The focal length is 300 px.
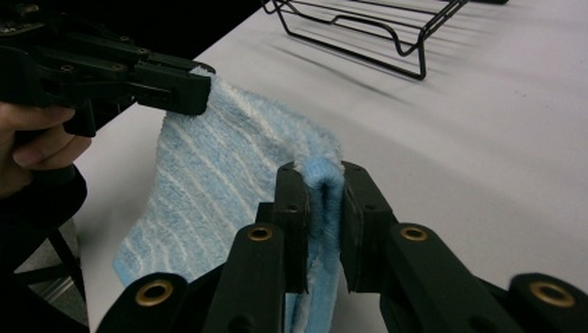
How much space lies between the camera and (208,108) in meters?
0.174

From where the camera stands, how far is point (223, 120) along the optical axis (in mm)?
166

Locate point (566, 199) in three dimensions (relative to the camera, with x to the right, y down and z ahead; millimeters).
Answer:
(140, 17, 153)

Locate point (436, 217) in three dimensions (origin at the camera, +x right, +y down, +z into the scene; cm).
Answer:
(8.2, 2.9, 17.2)

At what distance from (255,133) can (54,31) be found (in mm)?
138

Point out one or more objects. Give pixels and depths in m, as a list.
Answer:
- folded towel (208, 181): 0.171 m
- rack (368, 27): 0.315 m

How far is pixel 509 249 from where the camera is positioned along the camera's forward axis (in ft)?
0.489

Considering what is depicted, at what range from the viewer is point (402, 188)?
0.628 ft

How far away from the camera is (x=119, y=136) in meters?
0.381

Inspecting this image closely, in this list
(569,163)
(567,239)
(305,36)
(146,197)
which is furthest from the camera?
(305,36)

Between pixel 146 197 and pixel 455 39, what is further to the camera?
pixel 146 197

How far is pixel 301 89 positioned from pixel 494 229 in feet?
0.658

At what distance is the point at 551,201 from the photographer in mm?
155

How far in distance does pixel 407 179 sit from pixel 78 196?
0.275m

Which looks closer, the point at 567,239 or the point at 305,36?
the point at 567,239

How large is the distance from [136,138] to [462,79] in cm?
34.6

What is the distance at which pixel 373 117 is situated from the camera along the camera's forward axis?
23.7 cm

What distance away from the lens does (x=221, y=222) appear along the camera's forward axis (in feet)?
0.550
